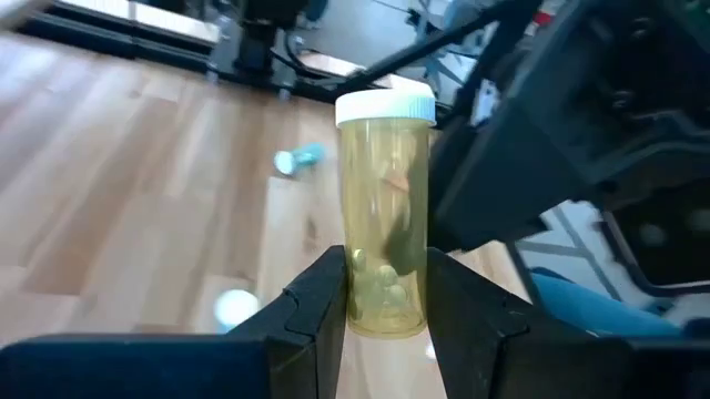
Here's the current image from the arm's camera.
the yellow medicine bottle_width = 2.2 cm.
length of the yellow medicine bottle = 6.3 cm.
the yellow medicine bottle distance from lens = 9.0 cm.
